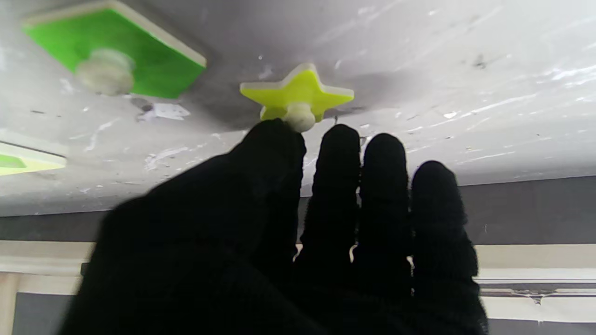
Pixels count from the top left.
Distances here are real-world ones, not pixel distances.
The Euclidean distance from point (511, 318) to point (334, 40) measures 0.46 metres.
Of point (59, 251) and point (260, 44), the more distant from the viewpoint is point (59, 251).
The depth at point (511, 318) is 0.35 metres.
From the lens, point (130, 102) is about 0.11 metres away.
